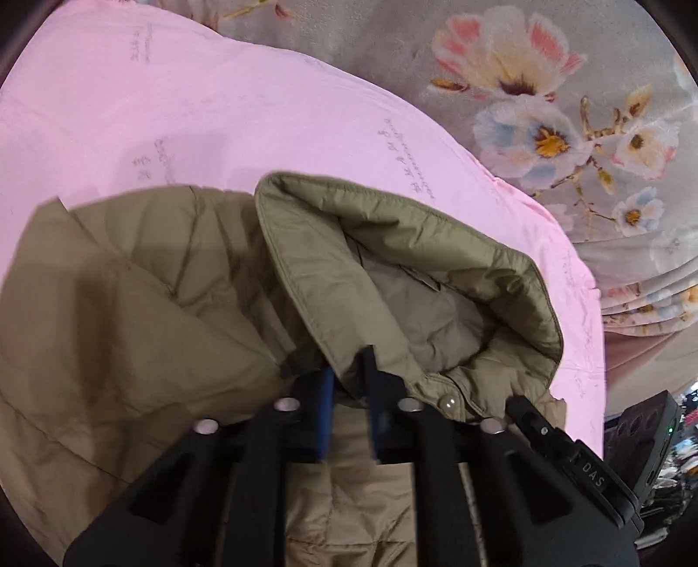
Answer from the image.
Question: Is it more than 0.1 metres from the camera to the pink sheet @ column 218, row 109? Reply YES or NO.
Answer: YES

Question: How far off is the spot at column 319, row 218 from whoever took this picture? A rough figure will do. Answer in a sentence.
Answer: The distance between the lens and the spot at column 319, row 218 is 0.13 metres.

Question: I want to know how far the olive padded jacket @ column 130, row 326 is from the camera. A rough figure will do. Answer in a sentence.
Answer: The depth at the olive padded jacket @ column 130, row 326 is 0.09 metres.

